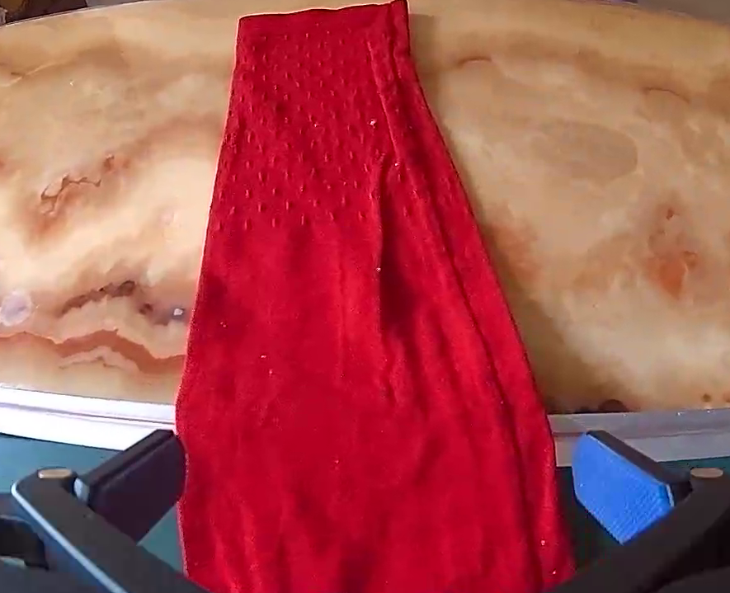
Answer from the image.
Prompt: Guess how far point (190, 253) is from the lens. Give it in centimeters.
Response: 25.7 cm.

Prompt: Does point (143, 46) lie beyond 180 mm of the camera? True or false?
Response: True.

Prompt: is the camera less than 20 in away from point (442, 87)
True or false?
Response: True.

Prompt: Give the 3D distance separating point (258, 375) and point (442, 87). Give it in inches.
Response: 7.1 in.

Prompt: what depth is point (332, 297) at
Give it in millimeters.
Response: 232 mm.

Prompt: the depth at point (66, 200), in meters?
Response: 0.279 m.

